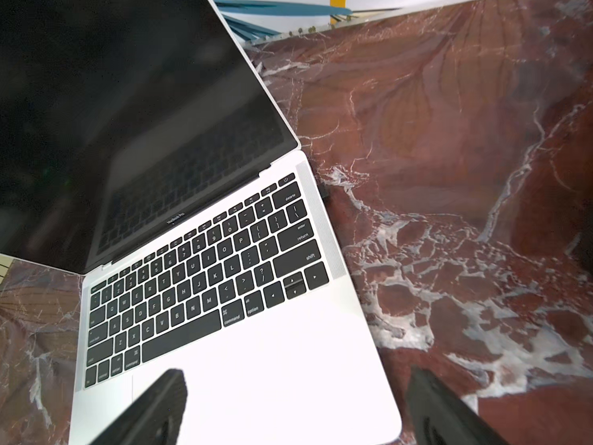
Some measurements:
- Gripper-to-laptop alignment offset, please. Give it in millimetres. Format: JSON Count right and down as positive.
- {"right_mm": -147, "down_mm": -38}
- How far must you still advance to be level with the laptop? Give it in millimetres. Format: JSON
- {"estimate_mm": 151}
